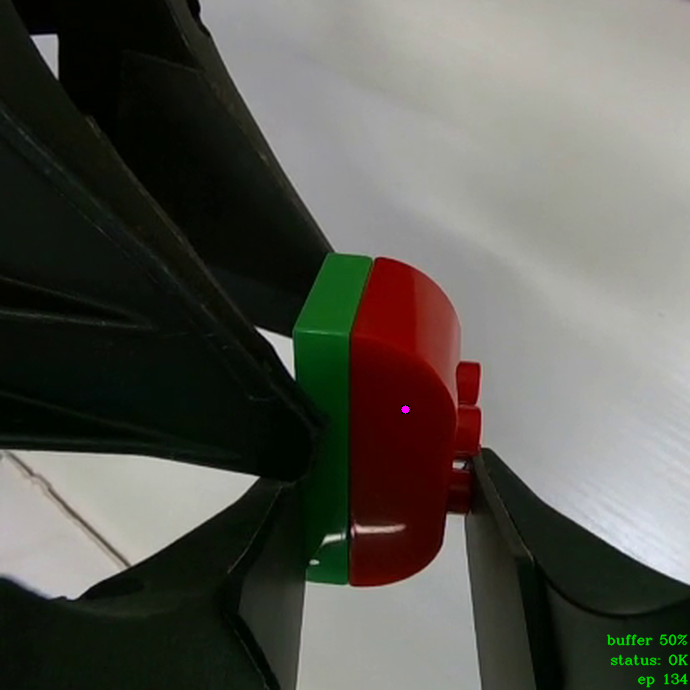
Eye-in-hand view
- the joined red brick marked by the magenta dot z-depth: 11.3 cm
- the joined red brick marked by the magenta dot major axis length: 6.1 cm
